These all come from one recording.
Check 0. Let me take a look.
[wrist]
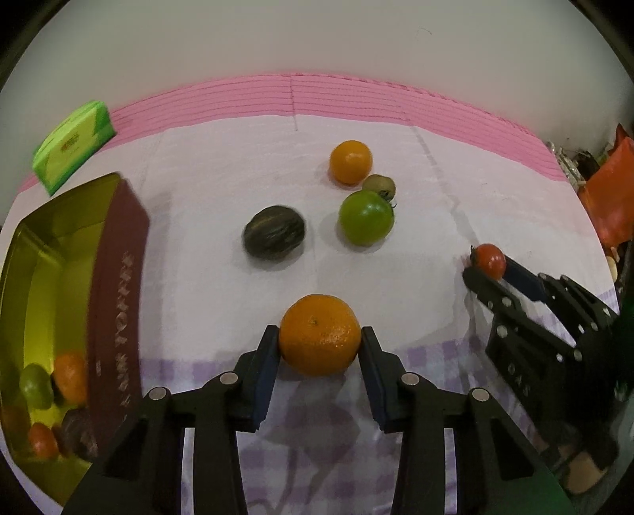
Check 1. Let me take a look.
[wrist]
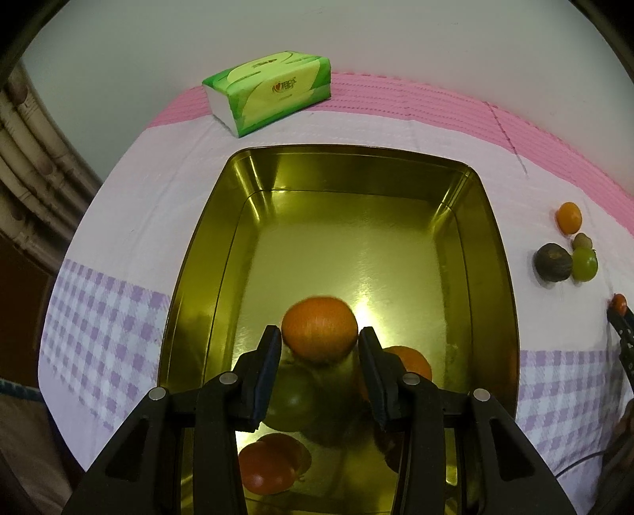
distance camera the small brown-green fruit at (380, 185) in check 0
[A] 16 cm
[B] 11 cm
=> [A]
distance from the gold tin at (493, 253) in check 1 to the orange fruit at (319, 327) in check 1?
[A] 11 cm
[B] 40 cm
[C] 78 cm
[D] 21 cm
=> [A]
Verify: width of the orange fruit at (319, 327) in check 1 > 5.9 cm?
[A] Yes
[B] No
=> [B]
